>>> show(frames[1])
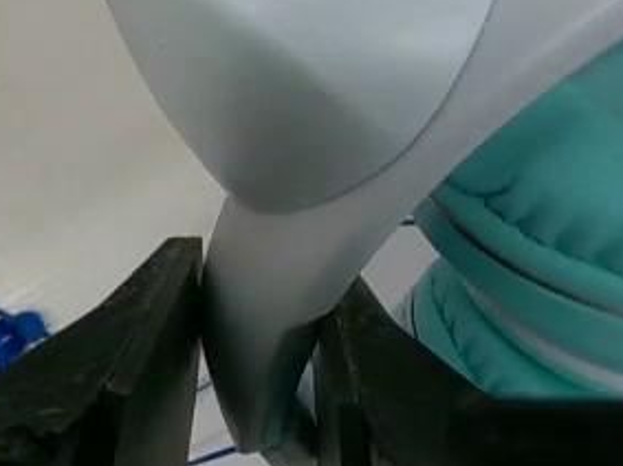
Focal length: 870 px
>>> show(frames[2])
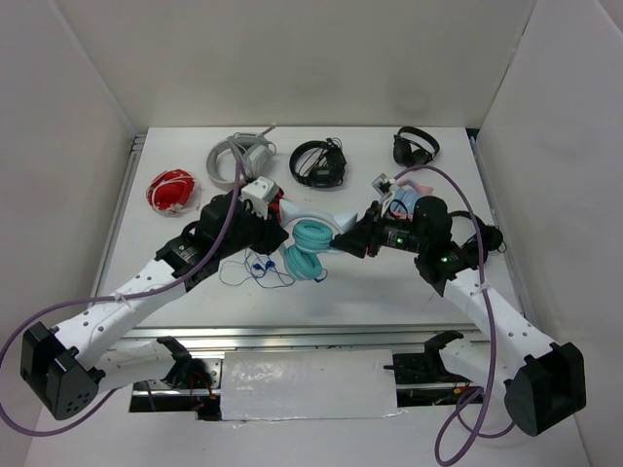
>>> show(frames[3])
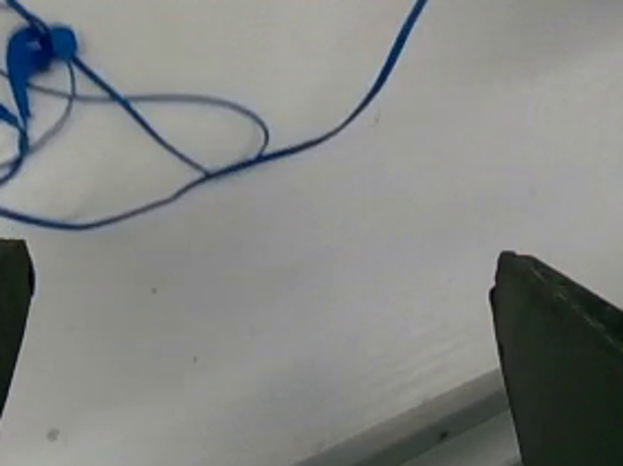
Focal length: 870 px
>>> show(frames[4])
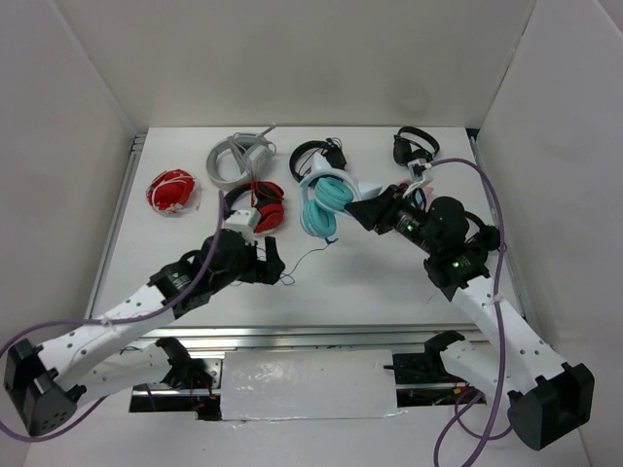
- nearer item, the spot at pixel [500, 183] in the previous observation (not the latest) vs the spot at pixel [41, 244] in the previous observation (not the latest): spot at pixel [41, 244] in the previous observation (not the latest)
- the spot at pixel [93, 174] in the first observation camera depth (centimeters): 35.0
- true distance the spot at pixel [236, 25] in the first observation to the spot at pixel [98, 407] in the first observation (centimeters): 4.3
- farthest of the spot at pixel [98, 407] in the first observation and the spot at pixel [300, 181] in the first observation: spot at pixel [300, 181] in the first observation
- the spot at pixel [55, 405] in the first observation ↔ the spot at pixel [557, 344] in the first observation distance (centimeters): 7.5
